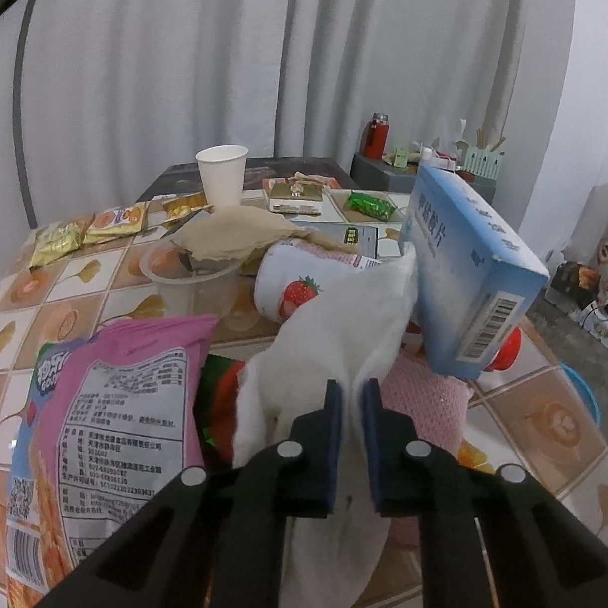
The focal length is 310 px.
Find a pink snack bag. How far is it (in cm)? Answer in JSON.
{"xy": [107, 430], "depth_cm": 8.8}
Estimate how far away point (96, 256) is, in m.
0.296
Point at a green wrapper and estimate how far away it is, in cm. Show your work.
Location: (376, 207)
Opposite edges: (349, 197), (392, 214)
Apparent size = sqrt((392 - 349)^2 + (214 - 197)^2) = 46 px
Physical size ≈ 7.1 cm
Distance from the camera = focal length * physical size / apparent size = 310 * 7.1 / 46 = 47.8 cm
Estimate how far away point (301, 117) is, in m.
0.863
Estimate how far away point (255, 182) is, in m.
0.672
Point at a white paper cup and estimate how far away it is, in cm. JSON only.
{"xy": [221, 164], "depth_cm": 35.0}
